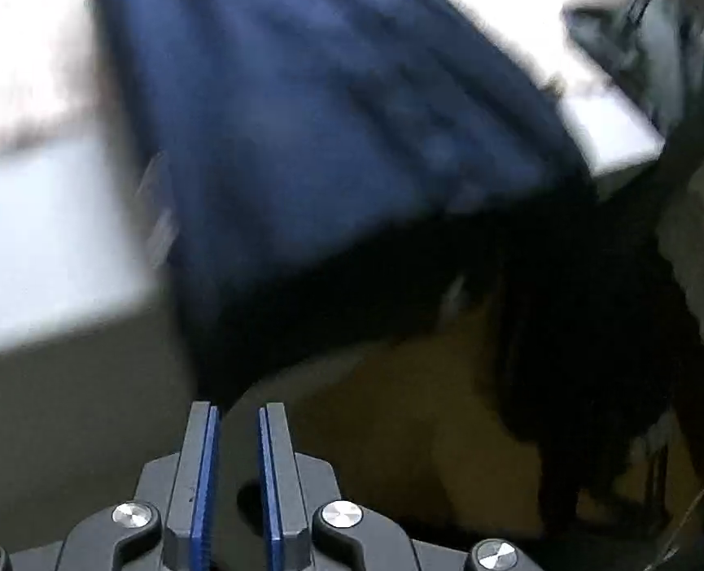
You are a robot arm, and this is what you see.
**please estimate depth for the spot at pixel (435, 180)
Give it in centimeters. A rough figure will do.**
approximately 20 centimetres

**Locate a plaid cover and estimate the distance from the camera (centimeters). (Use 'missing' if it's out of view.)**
missing

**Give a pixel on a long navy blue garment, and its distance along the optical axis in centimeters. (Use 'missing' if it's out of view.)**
(290, 60), 20 centimetres

